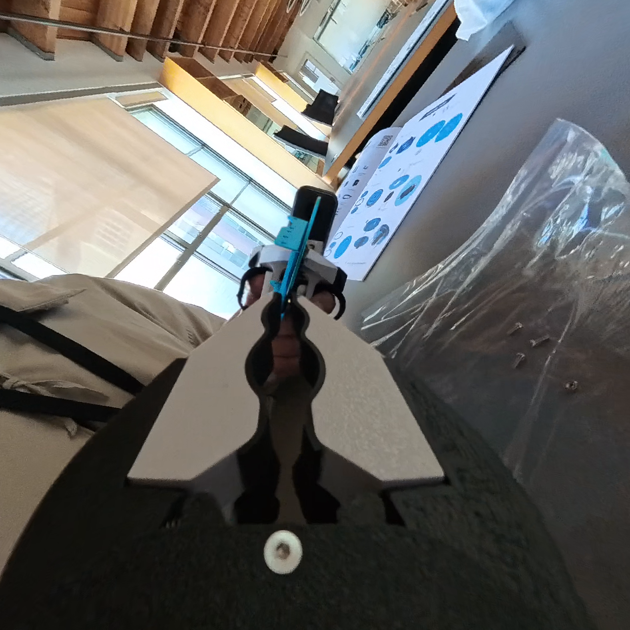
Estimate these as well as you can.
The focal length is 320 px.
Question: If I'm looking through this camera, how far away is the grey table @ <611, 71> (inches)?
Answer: Depth: 8.7 inches.

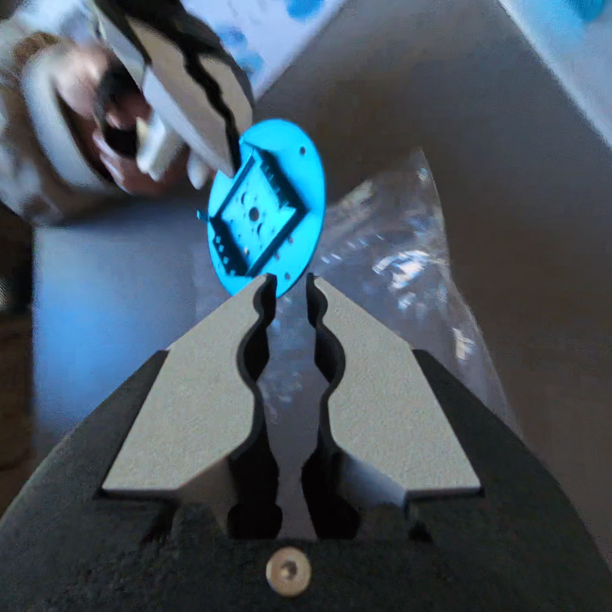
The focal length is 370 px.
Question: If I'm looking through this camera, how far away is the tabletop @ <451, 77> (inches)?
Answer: Depth: 10.7 inches.

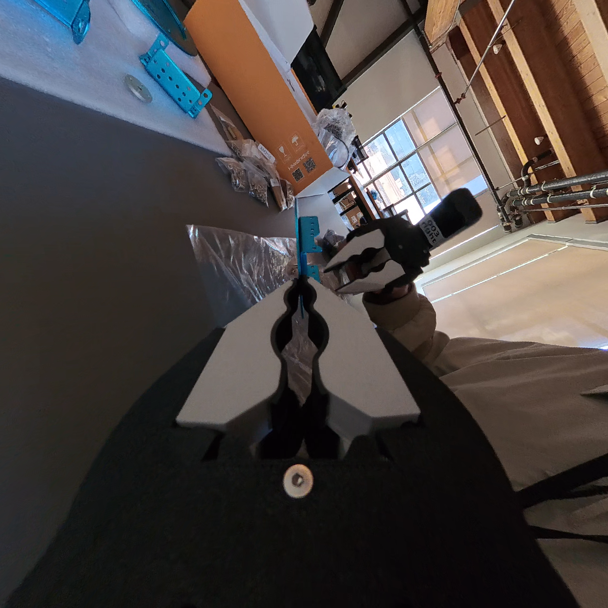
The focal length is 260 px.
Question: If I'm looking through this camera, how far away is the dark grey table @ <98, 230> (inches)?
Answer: Depth: 5.3 inches.

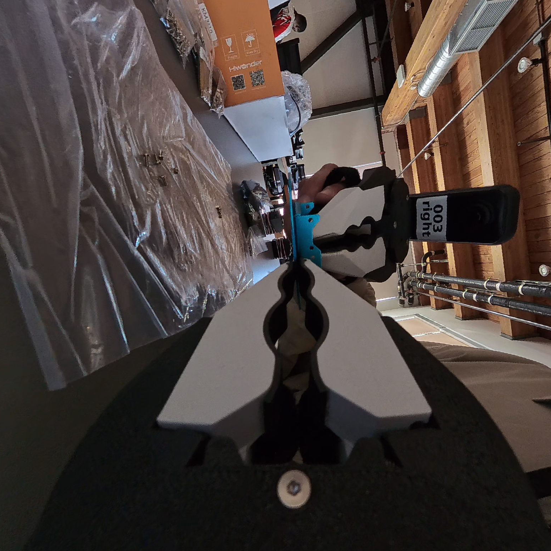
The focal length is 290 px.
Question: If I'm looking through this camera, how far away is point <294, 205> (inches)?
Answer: Depth: 5.9 inches.

